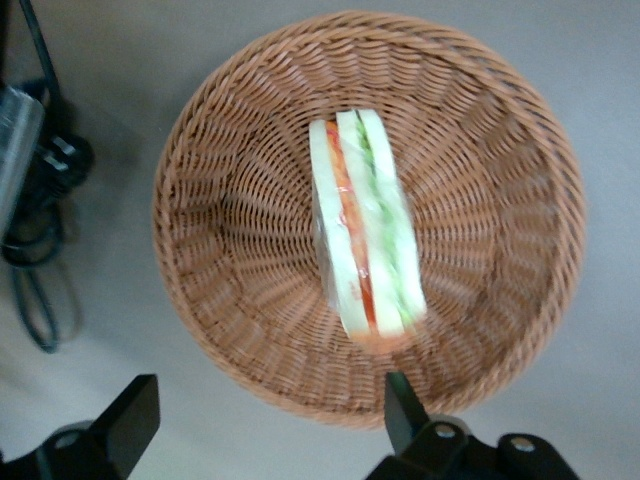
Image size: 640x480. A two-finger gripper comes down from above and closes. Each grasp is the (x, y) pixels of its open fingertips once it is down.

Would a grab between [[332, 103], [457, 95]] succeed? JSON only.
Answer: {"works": false, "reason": "slips"}

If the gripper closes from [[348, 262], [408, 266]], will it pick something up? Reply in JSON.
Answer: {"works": false, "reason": "too_narrow"}

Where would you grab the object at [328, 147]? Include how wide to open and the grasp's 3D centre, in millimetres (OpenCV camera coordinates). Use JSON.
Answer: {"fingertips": [[306, 266], [450, 225]], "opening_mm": 86, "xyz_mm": [30, 1, 224]}

